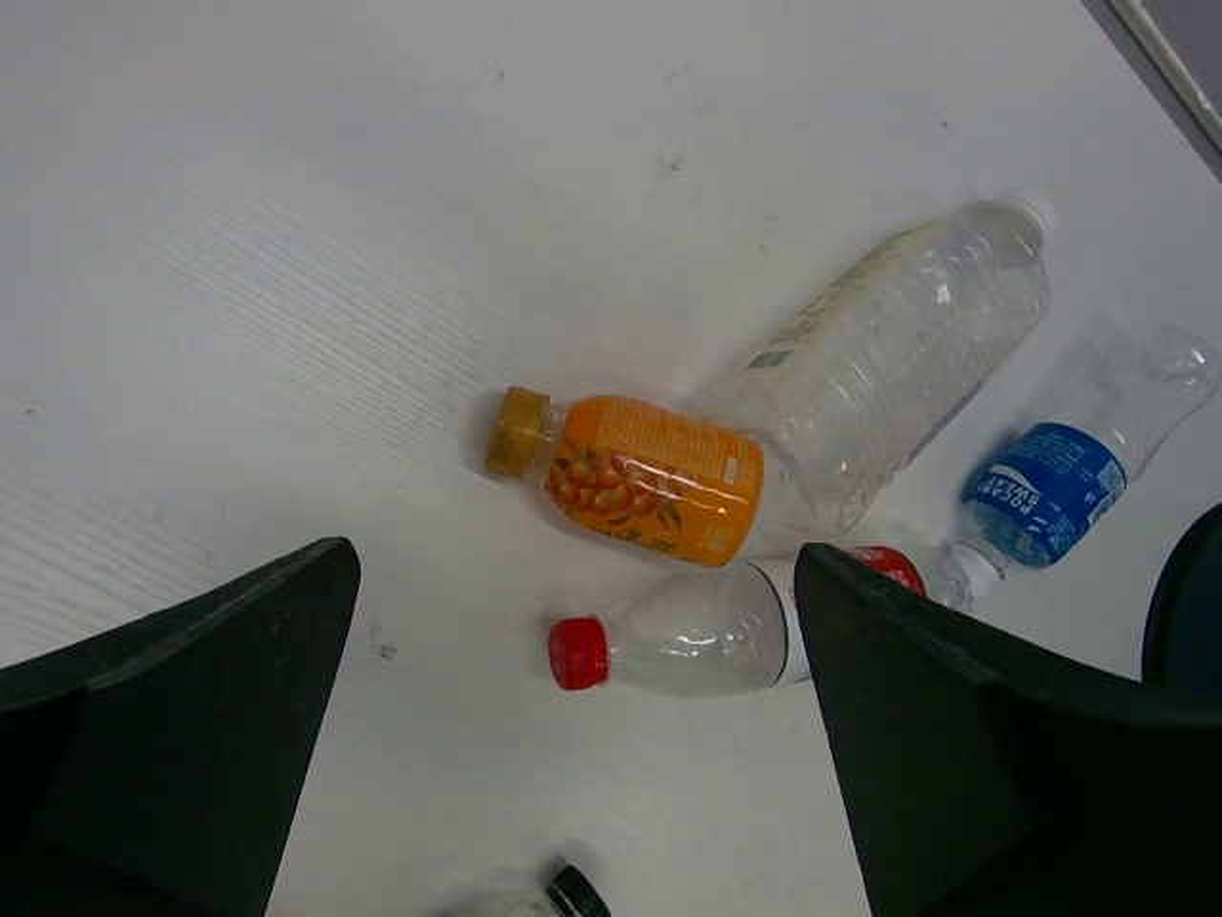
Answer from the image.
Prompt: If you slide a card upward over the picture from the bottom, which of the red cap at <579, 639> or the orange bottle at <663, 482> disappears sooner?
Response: the red cap

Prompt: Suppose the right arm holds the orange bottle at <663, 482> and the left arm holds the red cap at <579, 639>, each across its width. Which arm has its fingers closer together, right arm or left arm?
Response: left arm

